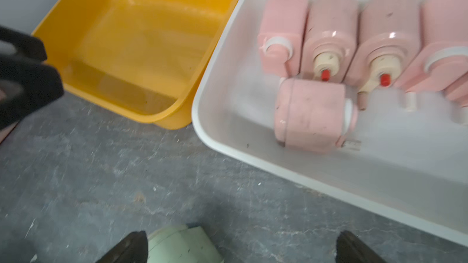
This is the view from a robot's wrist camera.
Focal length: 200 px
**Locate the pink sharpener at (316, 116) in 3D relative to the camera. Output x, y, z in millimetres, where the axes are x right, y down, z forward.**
(71, -10, 185)

